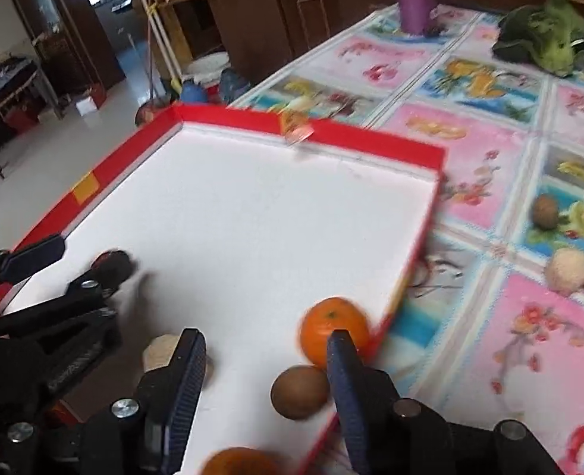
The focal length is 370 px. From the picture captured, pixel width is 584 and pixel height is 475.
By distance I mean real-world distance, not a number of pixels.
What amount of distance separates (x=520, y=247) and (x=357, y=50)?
353 millimetres

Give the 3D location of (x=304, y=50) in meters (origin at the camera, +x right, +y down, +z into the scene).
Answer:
(0.066, -0.806, 1.442)

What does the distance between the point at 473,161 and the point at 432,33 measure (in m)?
0.316

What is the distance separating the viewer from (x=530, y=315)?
0.168m

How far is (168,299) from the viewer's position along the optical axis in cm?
21.0

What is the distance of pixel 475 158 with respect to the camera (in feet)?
0.849

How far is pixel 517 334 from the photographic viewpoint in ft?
0.533

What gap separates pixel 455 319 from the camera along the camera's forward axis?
0.178 m

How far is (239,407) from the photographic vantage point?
16.1 centimetres

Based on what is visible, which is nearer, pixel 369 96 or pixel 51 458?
pixel 51 458

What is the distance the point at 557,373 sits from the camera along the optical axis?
14.1 cm

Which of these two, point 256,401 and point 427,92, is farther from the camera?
point 427,92

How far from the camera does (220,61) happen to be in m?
1.756

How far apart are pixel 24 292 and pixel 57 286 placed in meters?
0.039

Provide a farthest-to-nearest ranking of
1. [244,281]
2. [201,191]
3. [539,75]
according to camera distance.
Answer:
[539,75]
[201,191]
[244,281]

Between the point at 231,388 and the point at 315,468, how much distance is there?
57mm

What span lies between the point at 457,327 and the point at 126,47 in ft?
13.995

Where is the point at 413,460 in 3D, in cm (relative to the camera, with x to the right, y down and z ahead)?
(2.5, 4.4, 6.0)

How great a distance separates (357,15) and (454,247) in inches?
55.54

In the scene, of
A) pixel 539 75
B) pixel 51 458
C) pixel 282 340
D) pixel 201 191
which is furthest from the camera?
pixel 539 75

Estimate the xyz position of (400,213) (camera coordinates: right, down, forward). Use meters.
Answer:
(0.071, -0.016, 0.232)

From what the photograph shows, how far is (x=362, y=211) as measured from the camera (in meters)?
0.238

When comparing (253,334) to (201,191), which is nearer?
(253,334)
